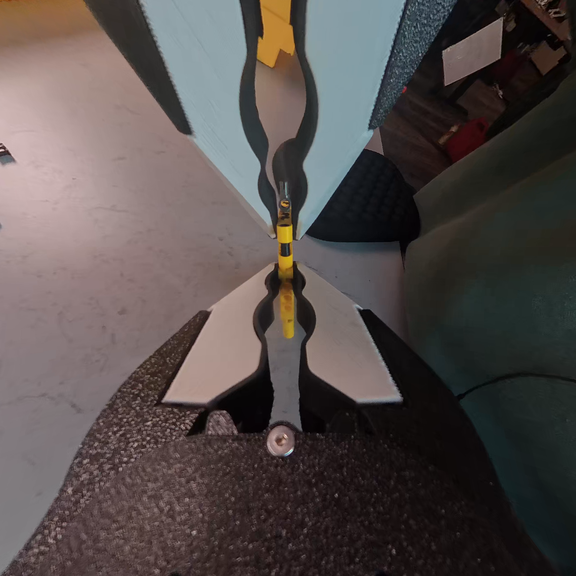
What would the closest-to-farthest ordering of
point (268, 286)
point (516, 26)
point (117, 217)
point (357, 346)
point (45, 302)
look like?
point (357, 346) < point (268, 286) < point (45, 302) < point (117, 217) < point (516, 26)

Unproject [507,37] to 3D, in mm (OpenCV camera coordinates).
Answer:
(2418, -2758, 2659)

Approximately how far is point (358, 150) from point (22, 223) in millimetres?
205

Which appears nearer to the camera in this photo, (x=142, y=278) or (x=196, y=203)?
(x=142, y=278)

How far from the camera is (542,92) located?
1.299m

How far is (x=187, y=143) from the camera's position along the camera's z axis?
0.226m

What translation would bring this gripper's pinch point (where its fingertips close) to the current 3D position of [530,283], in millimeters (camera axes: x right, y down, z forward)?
(159, 12, 6)

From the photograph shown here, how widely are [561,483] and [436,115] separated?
3.125 metres

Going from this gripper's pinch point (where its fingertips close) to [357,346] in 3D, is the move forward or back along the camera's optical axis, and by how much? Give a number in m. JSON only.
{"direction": "back", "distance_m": 0.072}

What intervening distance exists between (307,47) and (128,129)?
214 millimetres

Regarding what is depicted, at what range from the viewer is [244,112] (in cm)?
7.9

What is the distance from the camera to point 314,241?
0.242 metres

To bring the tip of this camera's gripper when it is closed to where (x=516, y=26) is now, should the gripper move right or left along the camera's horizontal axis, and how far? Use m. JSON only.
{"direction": "right", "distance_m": 2.414}

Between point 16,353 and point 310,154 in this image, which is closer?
point 310,154

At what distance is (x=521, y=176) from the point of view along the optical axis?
203 mm

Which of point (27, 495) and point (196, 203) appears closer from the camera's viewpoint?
point (27, 495)

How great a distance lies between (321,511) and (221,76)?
0.105m

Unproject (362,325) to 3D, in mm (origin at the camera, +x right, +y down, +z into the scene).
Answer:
(27, 14, 89)

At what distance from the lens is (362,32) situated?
6.2 cm

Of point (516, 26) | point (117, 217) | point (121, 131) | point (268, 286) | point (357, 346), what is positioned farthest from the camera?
point (516, 26)

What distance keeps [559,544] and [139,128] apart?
0.443 m

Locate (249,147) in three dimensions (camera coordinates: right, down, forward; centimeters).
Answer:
(-1.3, -4.9, 8.4)

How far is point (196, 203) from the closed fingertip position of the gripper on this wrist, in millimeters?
112

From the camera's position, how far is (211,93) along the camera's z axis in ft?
0.233

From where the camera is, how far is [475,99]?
2904 mm

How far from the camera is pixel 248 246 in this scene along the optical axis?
211 millimetres

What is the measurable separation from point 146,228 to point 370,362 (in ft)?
0.604
